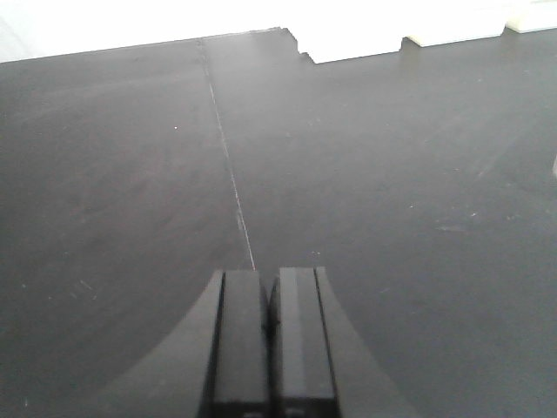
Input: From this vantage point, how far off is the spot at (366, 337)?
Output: 252 millimeters
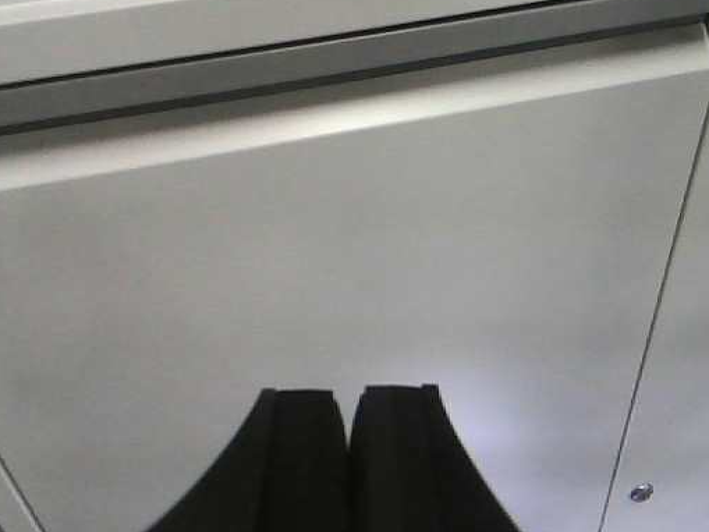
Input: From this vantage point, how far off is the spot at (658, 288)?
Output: 443 millimeters
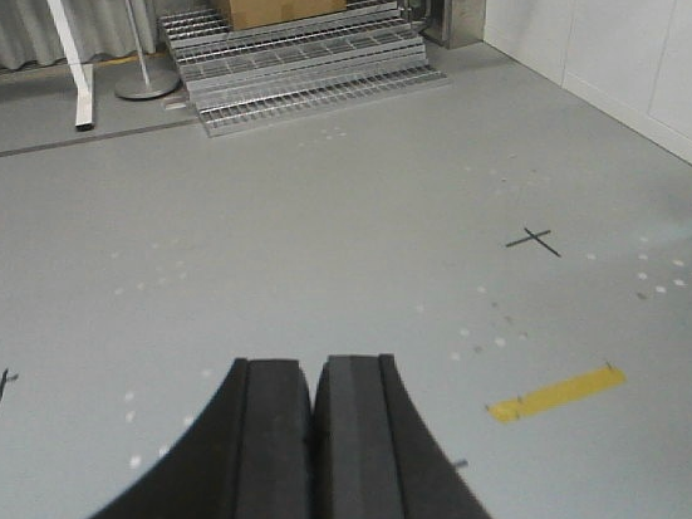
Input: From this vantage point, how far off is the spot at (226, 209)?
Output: 1775 millimeters
